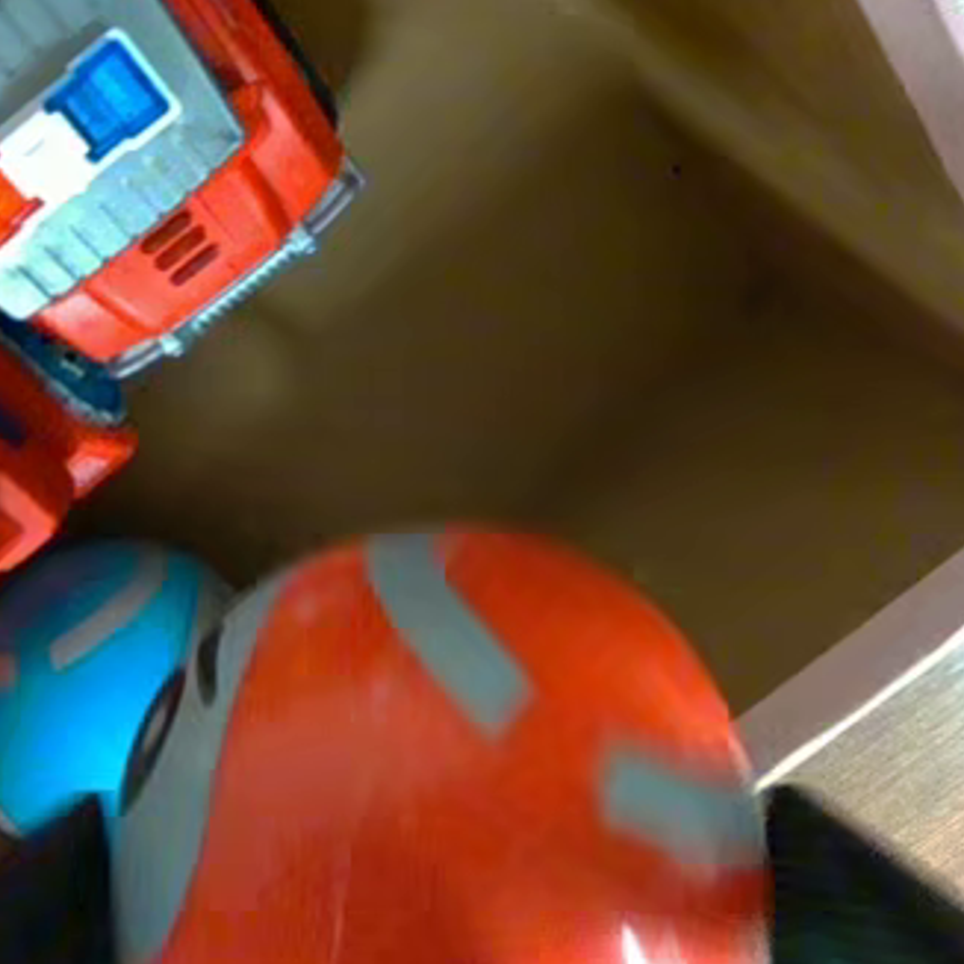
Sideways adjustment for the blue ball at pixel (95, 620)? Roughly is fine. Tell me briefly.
Approximately 2 in left.
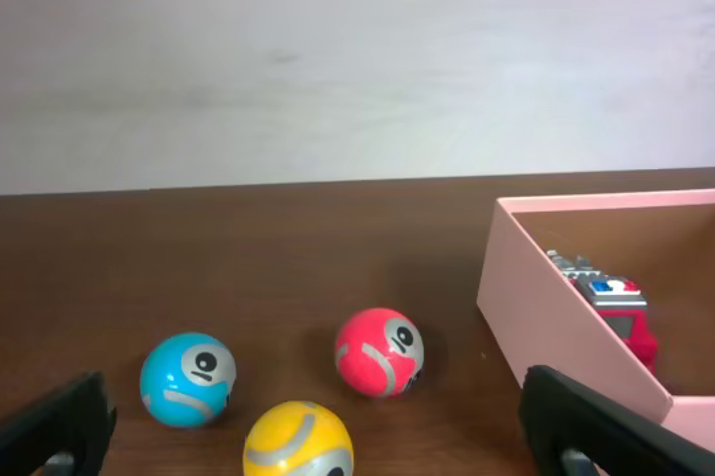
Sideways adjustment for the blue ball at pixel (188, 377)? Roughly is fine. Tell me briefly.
Approximately 3 in left.
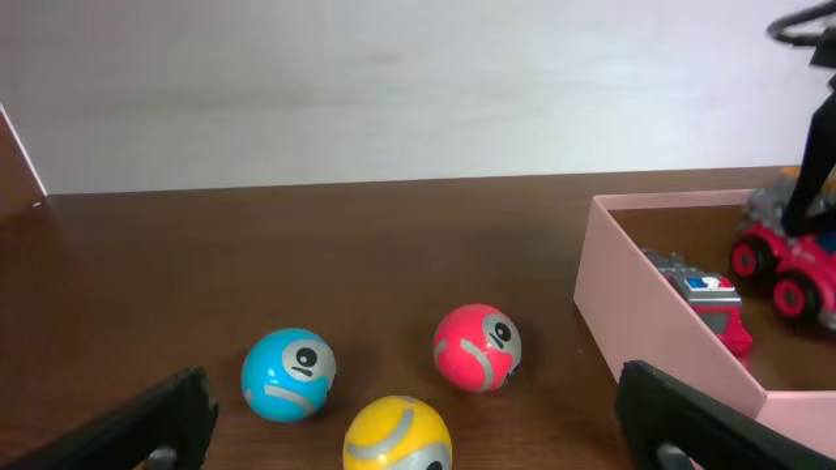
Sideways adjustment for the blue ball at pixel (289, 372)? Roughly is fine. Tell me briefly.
Approximately 3 in left.
